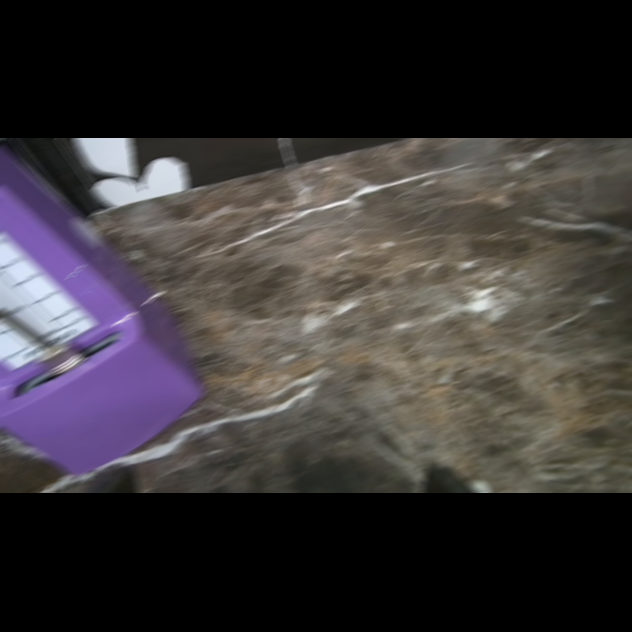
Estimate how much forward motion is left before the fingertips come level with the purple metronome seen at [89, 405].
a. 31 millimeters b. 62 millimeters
b
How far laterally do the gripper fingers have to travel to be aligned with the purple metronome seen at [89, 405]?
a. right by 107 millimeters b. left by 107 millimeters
b
